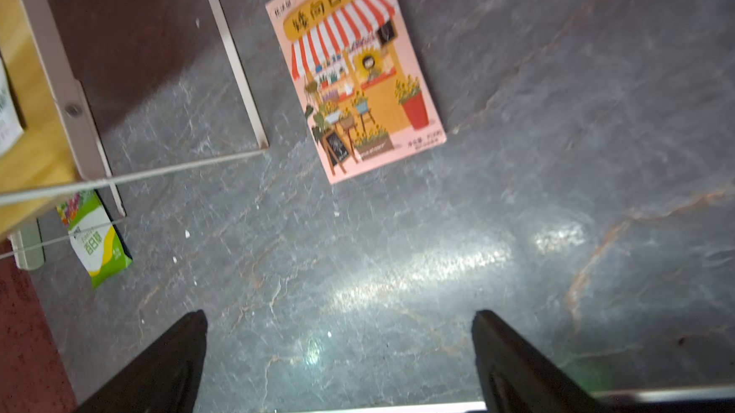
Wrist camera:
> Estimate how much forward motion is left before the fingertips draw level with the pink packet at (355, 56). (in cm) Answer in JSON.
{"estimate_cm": 19.7}
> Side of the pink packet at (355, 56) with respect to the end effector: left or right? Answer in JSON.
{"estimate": "right"}
